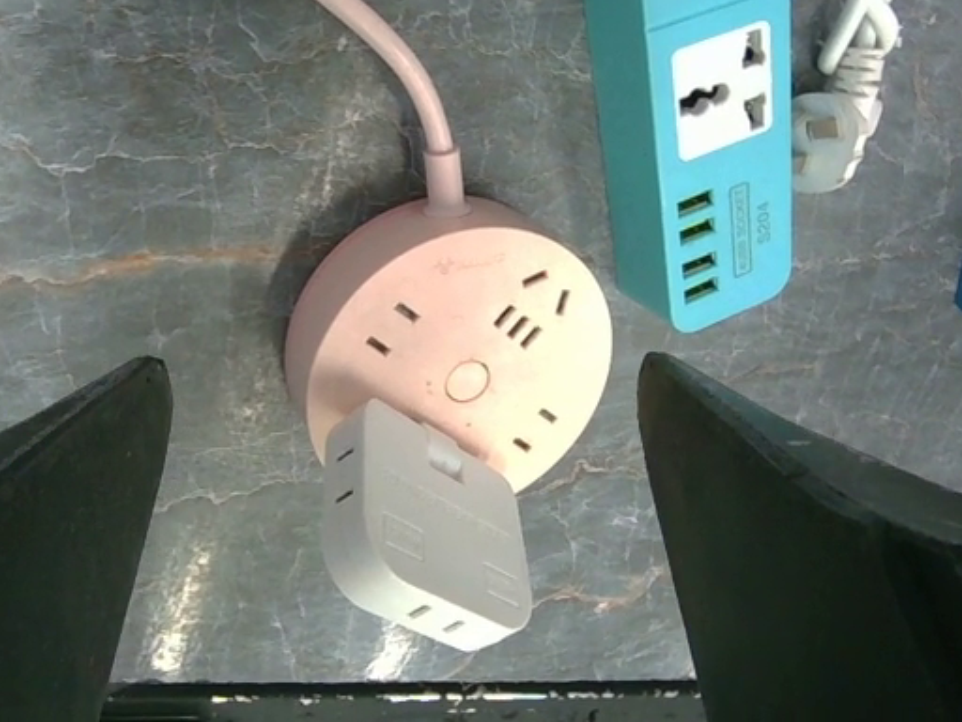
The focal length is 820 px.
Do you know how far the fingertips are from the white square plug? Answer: 76 millimeters from the fingertips.
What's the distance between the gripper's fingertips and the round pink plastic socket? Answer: About 87 millimeters straight-line.
